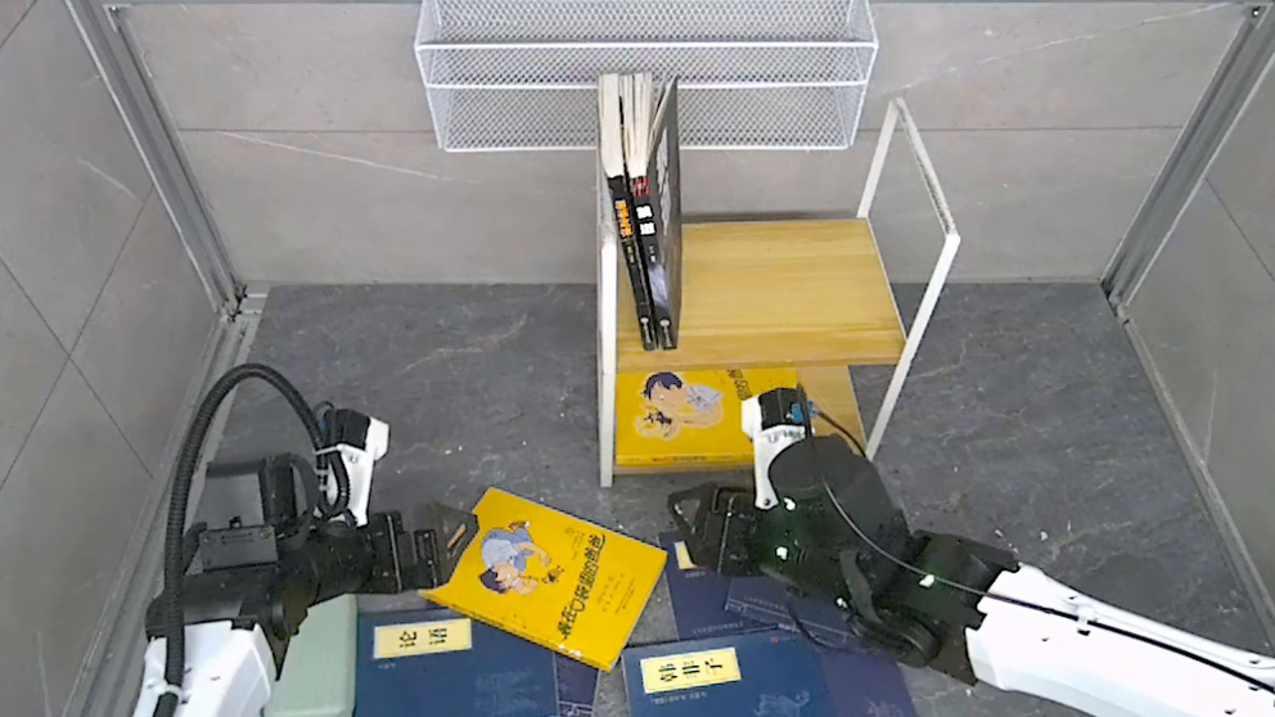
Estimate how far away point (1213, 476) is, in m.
1.109
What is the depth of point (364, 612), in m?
0.935
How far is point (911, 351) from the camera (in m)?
0.880
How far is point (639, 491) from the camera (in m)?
1.032
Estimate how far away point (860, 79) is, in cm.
90.3
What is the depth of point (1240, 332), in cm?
107.7
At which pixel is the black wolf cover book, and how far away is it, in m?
(671, 283), 0.839 m
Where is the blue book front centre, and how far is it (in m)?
(724, 713), 0.867 m
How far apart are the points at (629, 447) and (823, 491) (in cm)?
44.3
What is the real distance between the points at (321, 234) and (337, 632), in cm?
54.6
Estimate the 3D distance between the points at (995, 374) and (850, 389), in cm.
20.5
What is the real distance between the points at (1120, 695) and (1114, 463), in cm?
63.4
